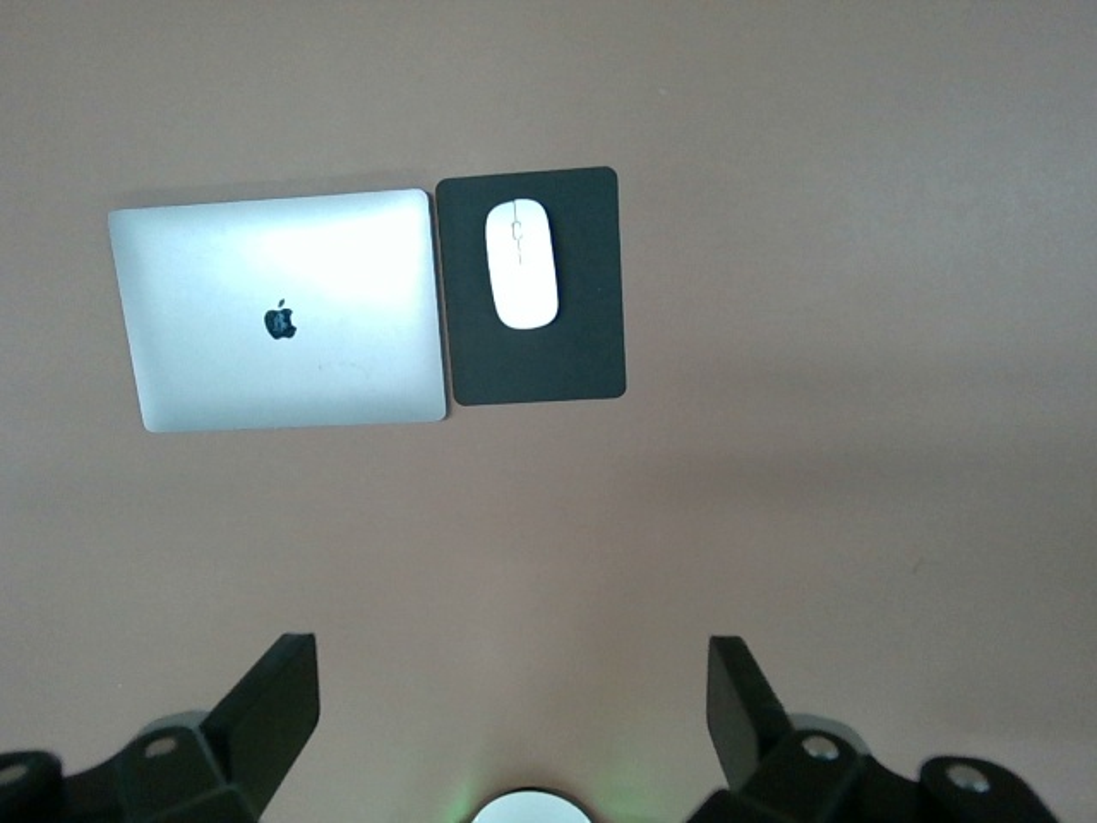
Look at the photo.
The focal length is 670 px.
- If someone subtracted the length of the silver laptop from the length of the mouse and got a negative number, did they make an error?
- no
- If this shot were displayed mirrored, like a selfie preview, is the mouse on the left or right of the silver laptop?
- left
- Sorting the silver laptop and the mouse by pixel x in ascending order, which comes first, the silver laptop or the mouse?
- the silver laptop
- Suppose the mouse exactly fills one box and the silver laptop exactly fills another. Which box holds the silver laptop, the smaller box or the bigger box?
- the bigger box
